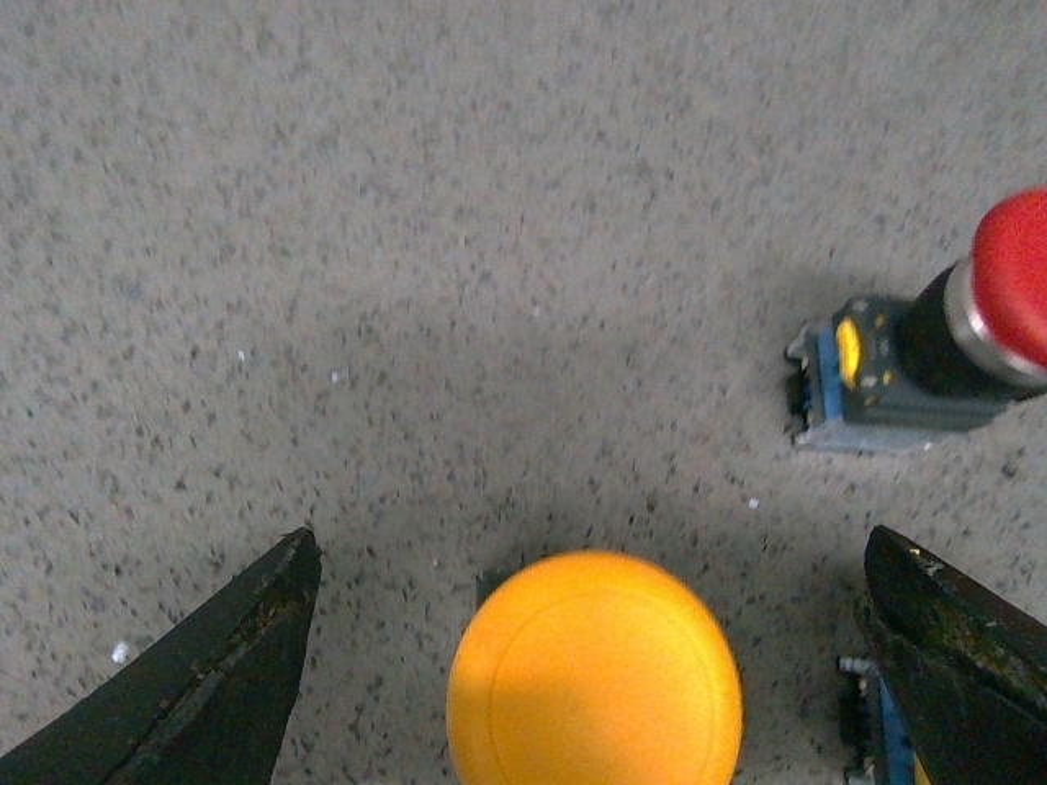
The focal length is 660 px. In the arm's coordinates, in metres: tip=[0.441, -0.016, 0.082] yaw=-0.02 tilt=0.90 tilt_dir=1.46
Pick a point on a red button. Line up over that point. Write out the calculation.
Red button: at (1008, 254)
Spot straight below the gripper: (580, 539)
Gap right in the picture ≈ 0.081 m
Gap up in the picture ≈ 0.054 m
Picture right, in the arm's axes = (cos(yaw), sin(yaw)) = (cos(-0.02), sin(-0.02)) = (1.000, -0.020)
Picture up, in the arm's axes = (-sin(yaw), cos(yaw)) = (0.020, 1.000)
Move = gap right · picture right + gap up · picture up = 0.081 · (1.000, -0.020) + 0.054 · (0.020, 1.000) = (0.082, 0.052) m
New position = tip + move = (0.441, -0.016) + (0.082, 0.052) = (0.523, 0.036) m
Distance to move = √(0.082² + 0.052²) = 0.097 m
Lined up before the move (within 0.02 m)? 0.097 ≥ 0.02, so no
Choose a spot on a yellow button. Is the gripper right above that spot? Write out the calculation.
Yellow button: at (594, 674)
Spot straight below the gripper: (580, 539)
Gap right in the picture ≈ -0.001 m
Gap up in the picture ≈ -0.019 m
Picture right, in the arm's axes = (cos(yaw), sin(yaw)) = (cos(-0.02), sin(-0.02)) = (1.000, -0.020)
Picture up, in the arm's axes = (-sin(yaw), cos(yaw)) = (0.020, 1.000)
Move = gap right · picture right + gap up · picture up = -0.001 · (1.000, -0.020) + (-0.019) · (0.020, 1.000) = (-0.001, -0.019) m
New position = tip + move = (0.441, -0.016) + (-0.001, -0.019) = (0.440, -0.035) m
Distance to move = √((-0.001)² + (-0.019)²) = 0.019 m
Lined up (within 0.02 m)? 0.019 < 0.02, so yes
